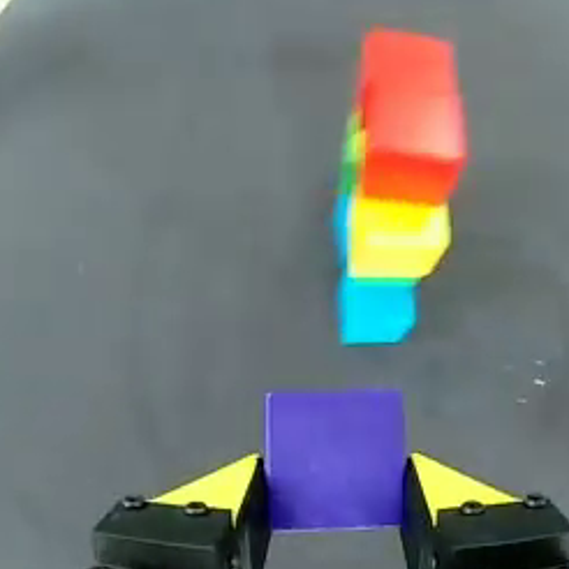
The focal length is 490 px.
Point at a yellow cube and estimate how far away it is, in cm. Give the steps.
Pixel: (396, 241)
Edge pixels: (348, 235), (447, 246)
Size in pixels = sqrt((447 - 348)**2 + (246 - 235)**2) = 100 px
Actual size ~ 3.5 cm
Depth = focal length * actual size / size in pixels = 490 * 3.5 / 100 = 17.1 cm
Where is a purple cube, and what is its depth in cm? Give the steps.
Pixel: (334, 452)
Edge pixels: (264, 459), (405, 459)
Size in pixels = 405 - 264 = 141 px
Actual size ~ 3.2 cm
Depth = focal length * actual size / size in pixels = 490 * 3.2 / 141 = 11.1 cm
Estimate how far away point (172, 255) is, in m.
0.247
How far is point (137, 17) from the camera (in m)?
0.320
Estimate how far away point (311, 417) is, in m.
0.107
